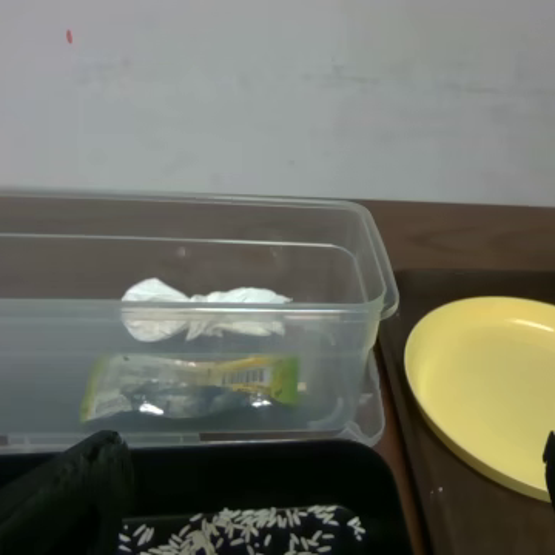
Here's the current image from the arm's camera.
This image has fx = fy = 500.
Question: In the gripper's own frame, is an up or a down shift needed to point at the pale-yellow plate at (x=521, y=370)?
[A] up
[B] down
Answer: B

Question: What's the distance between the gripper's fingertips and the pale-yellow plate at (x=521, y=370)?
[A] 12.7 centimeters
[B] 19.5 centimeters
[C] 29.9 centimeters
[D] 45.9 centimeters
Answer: C

